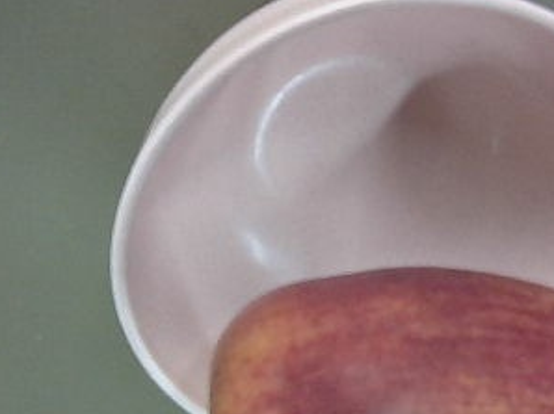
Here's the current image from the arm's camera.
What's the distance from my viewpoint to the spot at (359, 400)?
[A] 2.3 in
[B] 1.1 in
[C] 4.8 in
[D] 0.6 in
C
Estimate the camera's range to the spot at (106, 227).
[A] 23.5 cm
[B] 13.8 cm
A
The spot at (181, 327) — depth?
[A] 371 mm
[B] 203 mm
B
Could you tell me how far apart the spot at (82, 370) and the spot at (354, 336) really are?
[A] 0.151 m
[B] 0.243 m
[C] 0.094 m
A
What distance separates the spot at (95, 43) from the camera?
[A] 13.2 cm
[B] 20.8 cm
B
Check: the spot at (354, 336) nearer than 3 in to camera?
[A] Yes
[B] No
B
